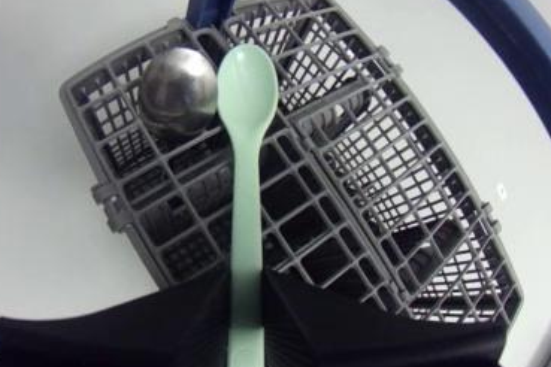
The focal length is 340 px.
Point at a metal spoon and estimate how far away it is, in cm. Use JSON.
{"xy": [178, 85], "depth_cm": 10.4}
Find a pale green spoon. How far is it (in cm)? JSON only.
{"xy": [244, 100], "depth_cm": 12.1}
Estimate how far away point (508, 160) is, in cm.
33.1
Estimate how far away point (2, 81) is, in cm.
23.0
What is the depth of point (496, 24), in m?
0.039
